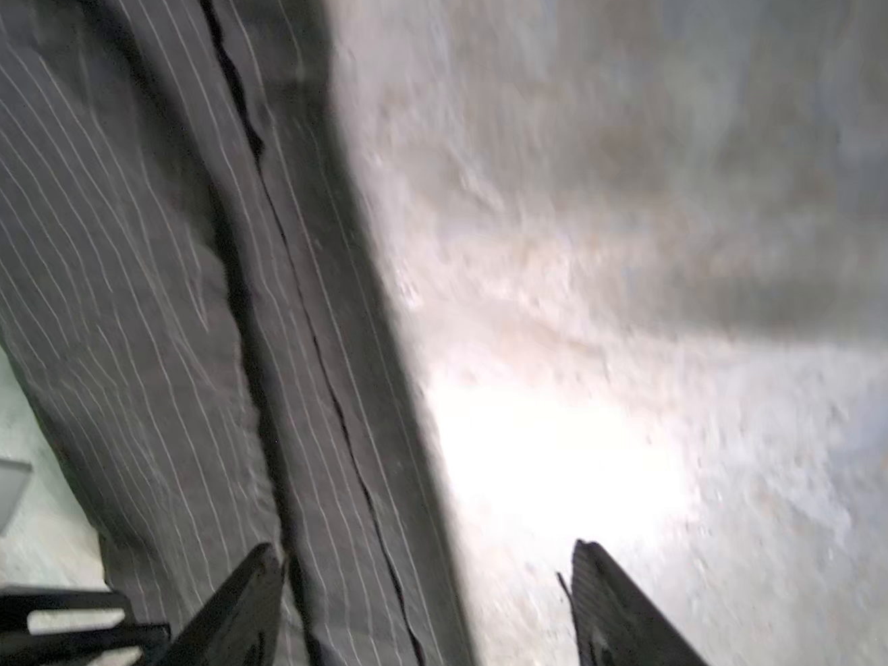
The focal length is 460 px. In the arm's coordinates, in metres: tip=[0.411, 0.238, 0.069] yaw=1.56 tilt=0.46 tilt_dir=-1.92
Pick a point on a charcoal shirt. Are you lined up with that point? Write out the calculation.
Charcoal shirt: pixel (148, 261)
Spot straight below the gripper: (498, 414)
Gap right in the image ≈ -0.135 m
Gap up in the image ≈ 0.039 m
Image right, in the arm's axes = (cos(yaw), sin(yaw)) = (cos(1.56), sin(1.56)) = (0.011, 1.000)
Image up, in the arm's axes = (-sin(yaw), cos(yaw)) = (-1.000, 0.011)
Move = gap right · image right + gap up · image up = -0.135 · (0.011, 1.000) + 0.039 · (-1.000, 0.011) = (-0.040, -0.135) m
Goal = tip + move = (0.411, 0.238) + (-0.040, -0.135) = (0.371, 0.103) m
Length of the move = √((-0.040)² + (-0.135)²) = 0.141 m
Lined up (within 0.02 m)? 0.141 ≥ 0.02, so no
